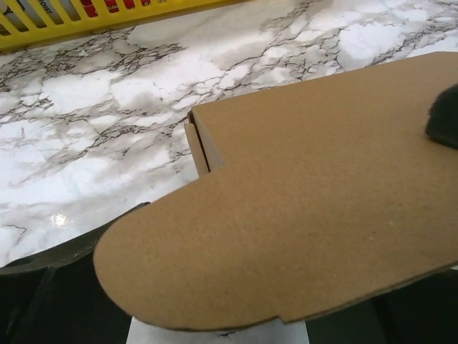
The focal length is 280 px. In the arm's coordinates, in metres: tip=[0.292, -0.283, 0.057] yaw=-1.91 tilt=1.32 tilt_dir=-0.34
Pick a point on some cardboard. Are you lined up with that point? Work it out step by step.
Cardboard: pixel (323, 209)
Going straight down, the gripper lands at: (220, 231)
Error right in the image ≈ 0.027 m
Error up in the image ≈ -0.026 m, after correcting for the viewing angle (in raw pixels, the point is above the landing spot)
Image right, in the arm's axes = (cos(yaw), sin(yaw)) = (cos(-1.91), sin(-1.91)) = (-0.333, -0.943)
Image up, in the arm's axes = (-sin(yaw), cos(yaw)) = (0.943, -0.333)
Move = error right · image right + error up · image up = 0.027 · (-0.333, -0.943) + (-0.026) · (0.943, -0.333) = (-0.034, -0.017) m
New position = tip + move = (0.292, -0.283) + (-0.034, -0.017) = (0.258, -0.300) m
Length of the move = √((-0.034)² + (-0.017)²) = 0.038 m
Lined up (within 0.02 m)? 0.038 ≥ 0.02, so no
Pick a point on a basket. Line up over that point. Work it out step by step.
Basket: pixel (41, 21)
Going straight down, the gripper lands at: (220, 231)
Error right in the image ≈ -0.150 m
Error up in the image ≈ 0.168 m
Image right, in the arm's axes = (cos(yaw), sin(yaw)) = (cos(-1.91), sin(-1.91)) = (-0.333, -0.943)
Image up, in the arm's axes = (-sin(yaw), cos(yaw)) = (0.943, -0.333)
Move = error right · image right + error up · image up = -0.150 · (-0.333, -0.943) + 0.168 · (0.943, -0.333) = (0.208, 0.086) m
New position = tip + move = (0.292, -0.283) + (0.208, 0.086) = (0.500, -0.197) m
Length of the move = √(0.208² + 0.086²) = 0.225 m
Lined up to begin with (within 0.02 m)? 0.225 ≥ 0.02, so no
